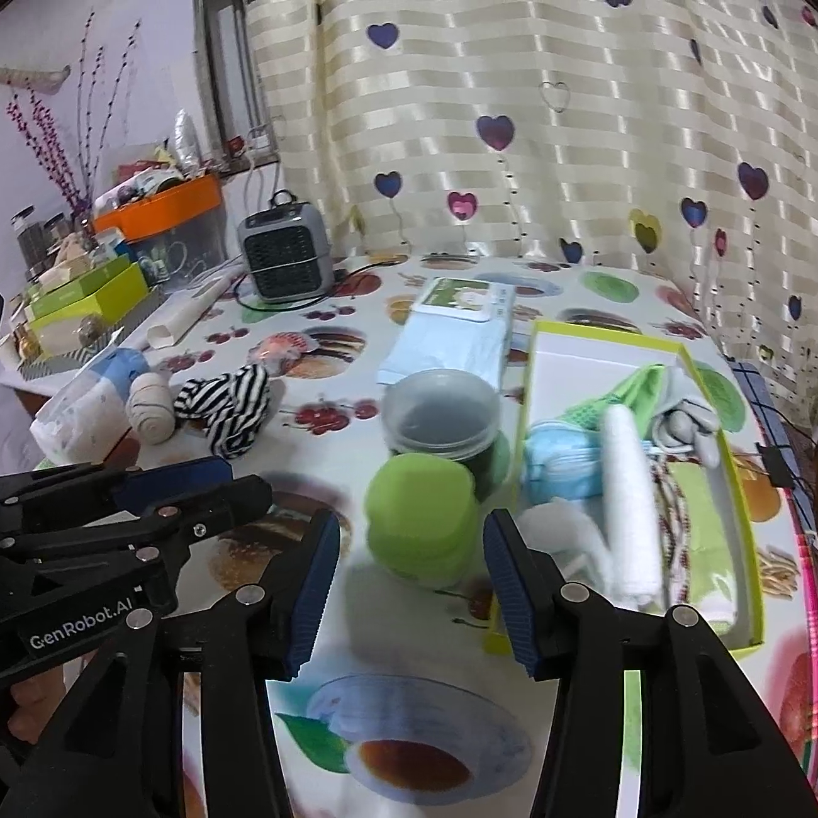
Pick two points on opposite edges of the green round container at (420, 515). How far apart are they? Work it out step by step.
Physical size: about 6.8 cm
Edges: (422, 453), (422, 586)
Size in the image = 586 - 453 = 133 px
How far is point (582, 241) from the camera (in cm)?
54.0
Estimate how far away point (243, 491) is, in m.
0.139
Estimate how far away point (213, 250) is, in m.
0.725
